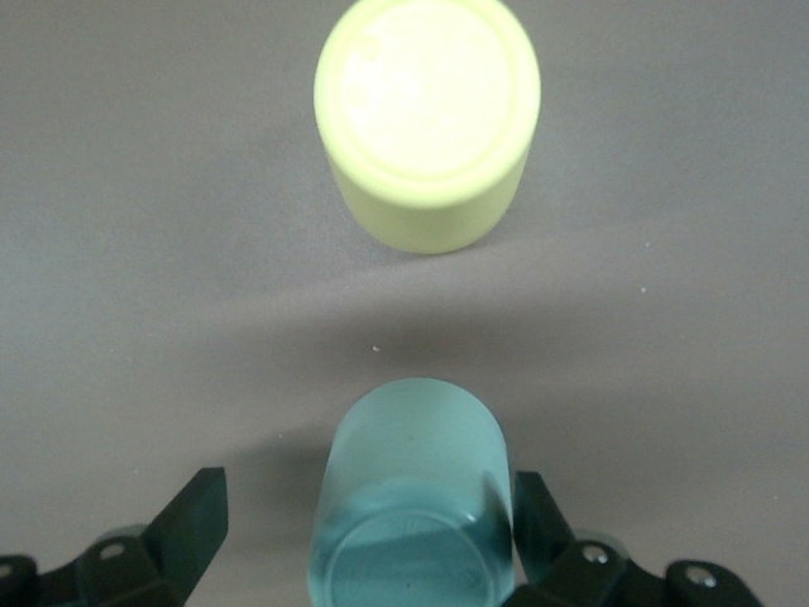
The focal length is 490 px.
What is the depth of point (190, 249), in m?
0.206
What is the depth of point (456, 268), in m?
0.202
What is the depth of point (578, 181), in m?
0.197
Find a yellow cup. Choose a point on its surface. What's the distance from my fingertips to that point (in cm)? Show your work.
Where the fingertips would meet: pixel (375, 483), depth ≈ 16.4 cm
Yellow cup: pixel (427, 122), depth ≈ 11.7 cm
Forward = object depth − fingertip depth = 11.7 − 16.4 = -4.7 cm
Right of the fingertips ≈ 1.6 cm
Down from the fingertips ≈ -10.4 cm
Distance = √(forward² + right² + down²) = √((-4.7)² + 1.6² + (-10.4)²) = 11.5 cm
